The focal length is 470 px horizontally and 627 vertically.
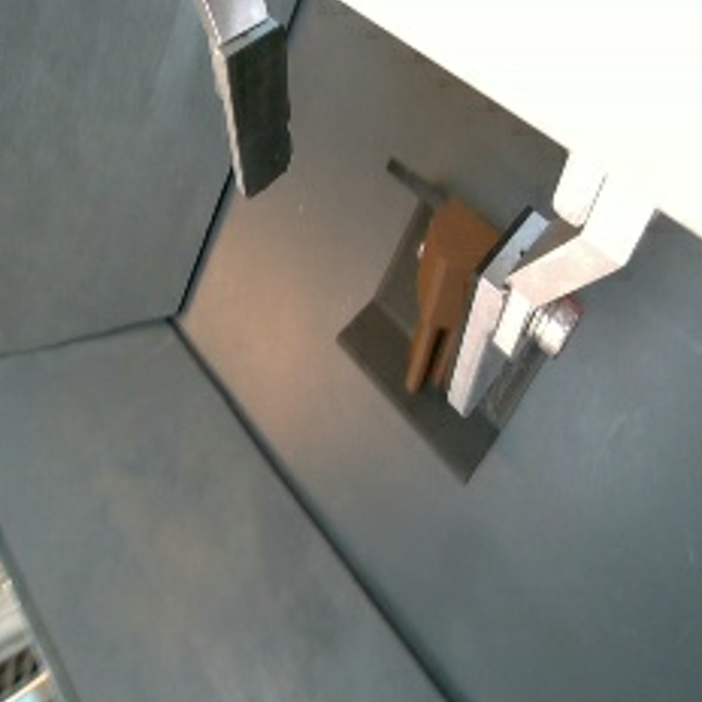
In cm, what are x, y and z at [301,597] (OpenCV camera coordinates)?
(-4.0, 14.9, 37.6)

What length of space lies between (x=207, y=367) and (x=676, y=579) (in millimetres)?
395

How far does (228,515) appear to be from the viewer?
1.311 ft

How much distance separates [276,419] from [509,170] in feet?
0.803

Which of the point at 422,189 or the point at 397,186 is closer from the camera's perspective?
the point at 422,189

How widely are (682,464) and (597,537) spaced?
0.059 m

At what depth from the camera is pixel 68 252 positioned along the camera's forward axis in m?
0.430

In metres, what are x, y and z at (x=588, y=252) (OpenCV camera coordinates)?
(0.046, -0.014, 0.093)

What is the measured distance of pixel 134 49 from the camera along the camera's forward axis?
380 mm

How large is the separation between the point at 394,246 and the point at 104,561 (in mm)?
306

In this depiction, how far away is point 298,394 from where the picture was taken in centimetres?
41.3

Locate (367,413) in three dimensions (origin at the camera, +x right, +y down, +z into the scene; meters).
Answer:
(0.013, 0.038, 0.382)

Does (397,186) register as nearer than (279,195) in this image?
Yes

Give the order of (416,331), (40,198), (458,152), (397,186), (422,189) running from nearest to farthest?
(422,189), (416,331), (458,152), (397,186), (40,198)

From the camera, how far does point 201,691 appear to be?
347mm

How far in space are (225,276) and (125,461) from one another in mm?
155

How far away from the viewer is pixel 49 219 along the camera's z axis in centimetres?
41.6

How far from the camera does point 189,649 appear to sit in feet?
1.175

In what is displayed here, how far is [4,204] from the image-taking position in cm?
40.4

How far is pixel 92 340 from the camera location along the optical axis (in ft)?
1.528

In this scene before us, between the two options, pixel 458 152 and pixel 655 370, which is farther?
pixel 458 152

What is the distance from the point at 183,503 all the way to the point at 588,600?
315mm

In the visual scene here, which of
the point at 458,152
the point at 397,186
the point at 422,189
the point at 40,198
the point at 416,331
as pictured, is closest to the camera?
the point at 422,189
